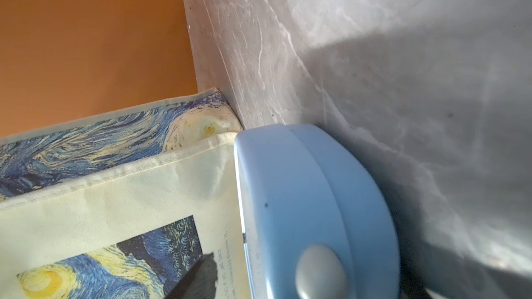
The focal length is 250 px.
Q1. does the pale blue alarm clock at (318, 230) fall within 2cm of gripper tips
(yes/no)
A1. no

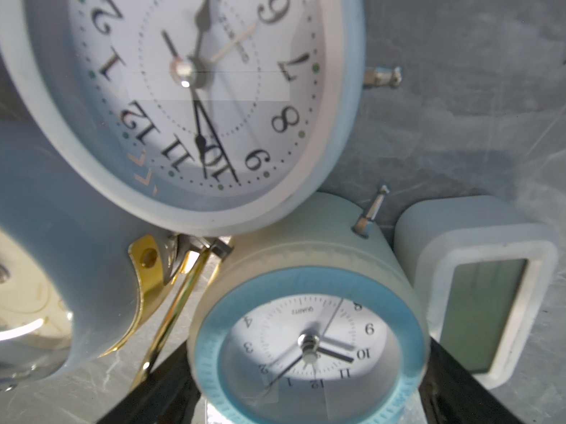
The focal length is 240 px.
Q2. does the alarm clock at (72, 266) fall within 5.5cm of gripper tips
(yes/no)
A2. no

